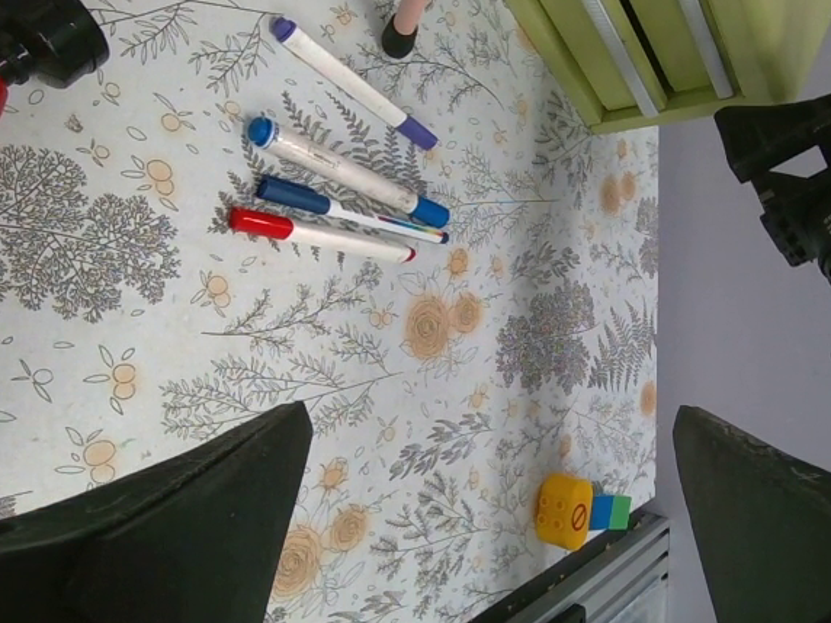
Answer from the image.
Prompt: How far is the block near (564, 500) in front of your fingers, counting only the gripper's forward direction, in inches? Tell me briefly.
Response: About 6 inches, forward only.

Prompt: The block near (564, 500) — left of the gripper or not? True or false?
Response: False

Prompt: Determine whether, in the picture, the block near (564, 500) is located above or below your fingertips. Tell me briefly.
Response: The block near (564, 500) appears below the fingertips in the picture.

